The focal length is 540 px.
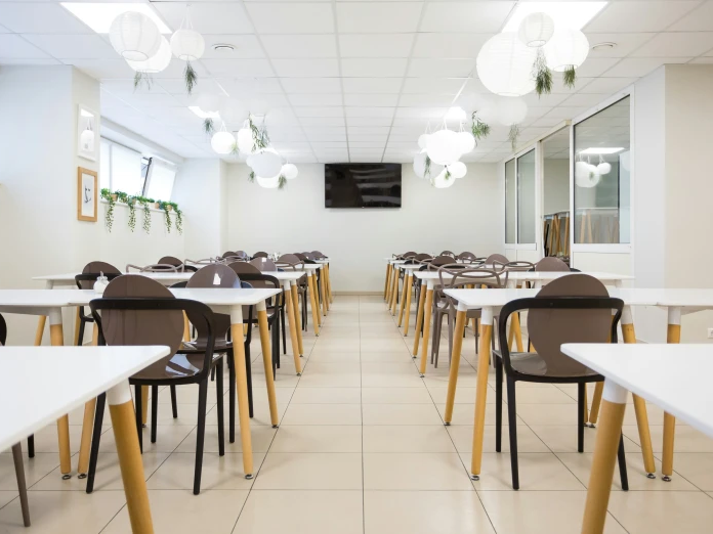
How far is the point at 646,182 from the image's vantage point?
5563 millimetres

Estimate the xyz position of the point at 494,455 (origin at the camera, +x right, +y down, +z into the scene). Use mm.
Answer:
(637, 875, 2485)

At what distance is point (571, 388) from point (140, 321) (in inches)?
114

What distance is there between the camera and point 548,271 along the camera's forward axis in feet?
15.0

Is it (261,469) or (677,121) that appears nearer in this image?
(261,469)

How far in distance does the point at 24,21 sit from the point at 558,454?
16.0ft

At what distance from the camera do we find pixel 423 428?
2866 millimetres

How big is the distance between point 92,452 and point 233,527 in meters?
0.67

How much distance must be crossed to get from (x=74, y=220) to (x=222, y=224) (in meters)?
5.42

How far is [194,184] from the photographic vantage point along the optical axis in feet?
35.2

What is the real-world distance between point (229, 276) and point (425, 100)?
13.8ft

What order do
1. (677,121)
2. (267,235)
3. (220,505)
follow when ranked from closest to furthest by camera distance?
(220,505), (677,121), (267,235)

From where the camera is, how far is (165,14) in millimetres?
4100

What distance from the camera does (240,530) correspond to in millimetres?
1819

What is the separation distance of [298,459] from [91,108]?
4.94m

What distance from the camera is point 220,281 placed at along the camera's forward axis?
3.13 m

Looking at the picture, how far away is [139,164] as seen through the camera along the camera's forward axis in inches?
365

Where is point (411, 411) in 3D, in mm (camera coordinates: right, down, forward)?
(322, 852, 3153)

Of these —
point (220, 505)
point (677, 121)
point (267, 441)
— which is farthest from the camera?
point (677, 121)

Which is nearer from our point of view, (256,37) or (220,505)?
(220,505)

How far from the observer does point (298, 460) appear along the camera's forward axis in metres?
2.42

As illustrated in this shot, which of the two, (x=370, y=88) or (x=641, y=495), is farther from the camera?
(x=370, y=88)

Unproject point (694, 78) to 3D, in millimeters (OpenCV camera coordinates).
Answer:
(3291, -1843, 5249)
